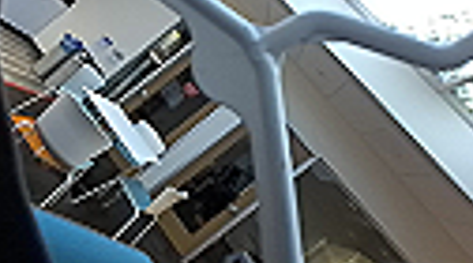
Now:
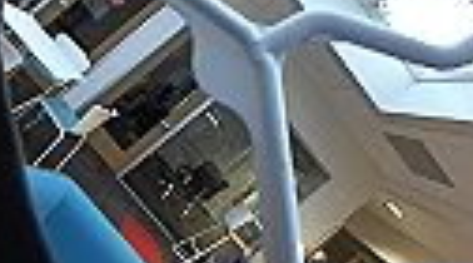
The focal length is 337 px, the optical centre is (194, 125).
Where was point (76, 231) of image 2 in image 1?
out of view
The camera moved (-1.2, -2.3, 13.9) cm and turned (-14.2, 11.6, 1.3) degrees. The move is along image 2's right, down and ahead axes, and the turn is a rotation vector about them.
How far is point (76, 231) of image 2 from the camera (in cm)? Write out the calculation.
In image 1: out of view, so can't triangulate
Depth by eye: about 125.5 cm
